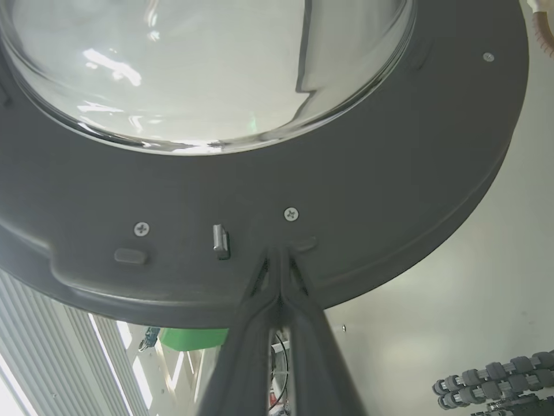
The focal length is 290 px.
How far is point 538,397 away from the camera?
34.7 cm

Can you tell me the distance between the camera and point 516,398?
0.35 meters

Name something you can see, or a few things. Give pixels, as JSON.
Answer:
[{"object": "latch", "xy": [220, 241]}]

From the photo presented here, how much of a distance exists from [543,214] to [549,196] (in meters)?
0.03

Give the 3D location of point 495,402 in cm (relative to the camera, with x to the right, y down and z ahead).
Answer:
(27.8, 24.7, 35.5)

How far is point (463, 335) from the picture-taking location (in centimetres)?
58.8

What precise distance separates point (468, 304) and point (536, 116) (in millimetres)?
359

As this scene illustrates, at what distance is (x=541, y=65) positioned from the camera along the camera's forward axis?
40.6cm

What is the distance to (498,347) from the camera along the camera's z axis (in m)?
0.50

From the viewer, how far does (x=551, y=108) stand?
401 mm

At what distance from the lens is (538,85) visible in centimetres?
41.3

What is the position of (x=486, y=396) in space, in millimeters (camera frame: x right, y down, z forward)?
(261, 235, 350)

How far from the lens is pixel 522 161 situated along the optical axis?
0.45 metres
